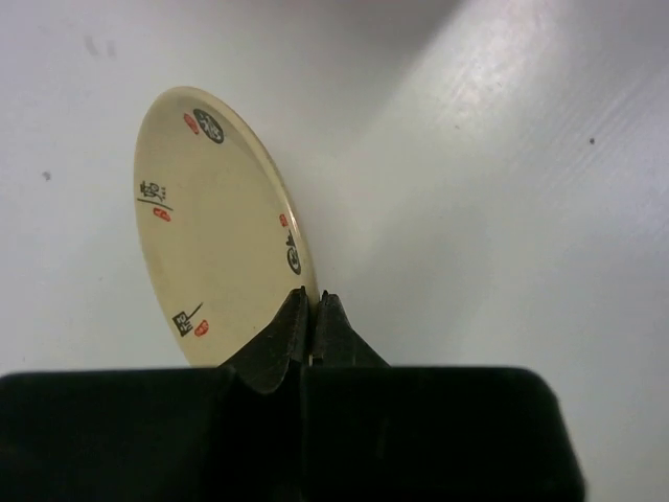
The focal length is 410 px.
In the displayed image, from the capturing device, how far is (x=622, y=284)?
21.9 cm

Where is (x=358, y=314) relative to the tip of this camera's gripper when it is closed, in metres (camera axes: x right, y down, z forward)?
(0.019, 0.021, 0.109)

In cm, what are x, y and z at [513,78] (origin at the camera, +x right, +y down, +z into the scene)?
(9.3, -9.1, 21.5)

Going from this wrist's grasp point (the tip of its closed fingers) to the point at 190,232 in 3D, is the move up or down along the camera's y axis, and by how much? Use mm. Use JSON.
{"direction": "up", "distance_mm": 27}

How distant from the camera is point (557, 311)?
0.23 meters

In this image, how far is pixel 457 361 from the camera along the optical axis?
24.9cm

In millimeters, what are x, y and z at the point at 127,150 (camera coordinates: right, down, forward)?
(-147, -71, 282)

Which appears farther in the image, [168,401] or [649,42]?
[649,42]

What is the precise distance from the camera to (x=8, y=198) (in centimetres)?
31.6

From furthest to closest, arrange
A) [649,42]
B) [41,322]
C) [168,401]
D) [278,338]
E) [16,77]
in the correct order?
[41,322]
[16,77]
[649,42]
[278,338]
[168,401]

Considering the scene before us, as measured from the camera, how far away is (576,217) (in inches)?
8.62

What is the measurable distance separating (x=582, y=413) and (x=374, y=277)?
0.473 ft

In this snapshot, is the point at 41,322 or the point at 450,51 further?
the point at 41,322

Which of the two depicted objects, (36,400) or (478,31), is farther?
(478,31)

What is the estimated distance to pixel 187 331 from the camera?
0.20 m

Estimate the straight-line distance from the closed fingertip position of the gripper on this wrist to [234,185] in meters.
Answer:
0.06

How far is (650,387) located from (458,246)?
0.428 feet

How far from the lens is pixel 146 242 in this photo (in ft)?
0.66

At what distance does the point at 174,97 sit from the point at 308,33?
0.12 meters

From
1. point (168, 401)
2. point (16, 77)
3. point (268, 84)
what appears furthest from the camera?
point (16, 77)

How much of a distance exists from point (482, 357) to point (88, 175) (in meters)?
0.30

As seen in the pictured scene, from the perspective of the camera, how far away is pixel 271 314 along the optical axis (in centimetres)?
16.9

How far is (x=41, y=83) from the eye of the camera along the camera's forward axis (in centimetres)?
29.0

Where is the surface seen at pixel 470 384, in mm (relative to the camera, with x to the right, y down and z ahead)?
(11, 11, 33)

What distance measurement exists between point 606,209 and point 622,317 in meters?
0.06

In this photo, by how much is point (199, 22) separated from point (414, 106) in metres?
0.15

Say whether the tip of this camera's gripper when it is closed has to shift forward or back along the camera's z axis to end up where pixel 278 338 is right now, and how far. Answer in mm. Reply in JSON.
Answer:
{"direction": "back", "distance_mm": 51}
